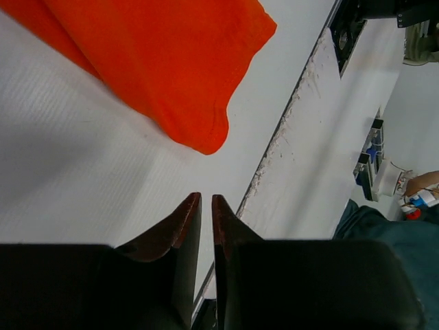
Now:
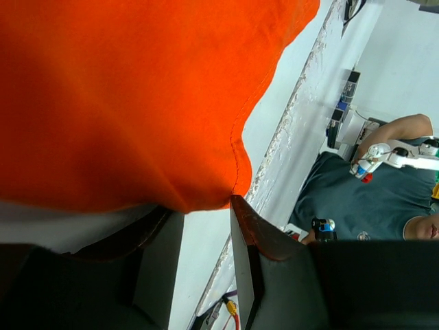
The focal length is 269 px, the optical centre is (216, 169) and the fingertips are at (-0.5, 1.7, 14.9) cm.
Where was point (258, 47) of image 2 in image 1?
[224, 44]
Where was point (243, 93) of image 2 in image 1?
[221, 75]
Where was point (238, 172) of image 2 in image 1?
[214, 126]
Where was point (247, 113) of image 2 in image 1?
[228, 91]
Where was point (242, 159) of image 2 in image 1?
[220, 120]
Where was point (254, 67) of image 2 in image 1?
[225, 57]
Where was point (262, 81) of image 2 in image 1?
[235, 69]
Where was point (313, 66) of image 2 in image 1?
[306, 90]
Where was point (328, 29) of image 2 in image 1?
[316, 62]
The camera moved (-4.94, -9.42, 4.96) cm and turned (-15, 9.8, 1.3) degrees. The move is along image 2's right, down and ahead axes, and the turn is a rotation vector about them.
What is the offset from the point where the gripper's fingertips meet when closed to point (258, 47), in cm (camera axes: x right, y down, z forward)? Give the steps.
Match in image 1: (224, 44)
Lens distortion: small
Corrected for the turn = (224, 44) rotated by (15, -9.8, -1.3) degrees = (170, -58)
Parallax in y = -58 - 47 = -105 px
Pixels from centre = -58 - 169 = -227 px
Depth = (focal length * move down - pixels from centre * move ahead) / parallax = (269 * (-9.42) - (-227) * 4.96) / (-105) = (-2533.98 - (-1125.92)) / (-105) = -1408.06 / (-105) = 13.4 cm
Right of the camera = (x - centre x) * depth / focal length = (258 - 216) * 13.4 / 269 = 2.1 cm
Down from the camera = (y - centre y) * depth / focal length = (47 - 169) * 13.4 / 269 = -6.1 cm
From the fingertips = (right, down, depth) - fingertips = (2.1, -6.1, 13.4) - (-0.5, 1.7, 14.9) = (2.6, -7.8, -1.5) cm
Is that point where the fingertips would close? no
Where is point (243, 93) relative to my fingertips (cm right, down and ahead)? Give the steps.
Match in image 1: (221, 75)
Lens distortion: small
Corrected for the turn = (221, 75) rotated by (15, -9.8, -1.3) degrees = (168, -16)
Parallax in y = -16 - 93 = -109 px
Pixels from centre = -16 - 169 = -185 px
Depth = (focal length * move down - pixels from centre * move ahead) / parallax = (269 * (-9.42) - (-185) * 4.96) / (-109) = (-2533.98 - (-917.6)) / (-109) = -1616.38 / (-109) = 14.8 cm
Right of the camera = (x - centre x) * depth / focal length = (243 - 216) * 14.8 / 269 = 1.5 cm
Down from the camera = (y - centre y) * depth / focal length = (93 - 169) * 14.8 / 269 = -4.2 cm
From the fingertips = (right, down, depth) - fingertips = (1.5, -4.2, 14.8) - (-0.5, 1.7, 14.9) = (2.0, -5.9, -0.1) cm
Is that point where the fingertips would close? no
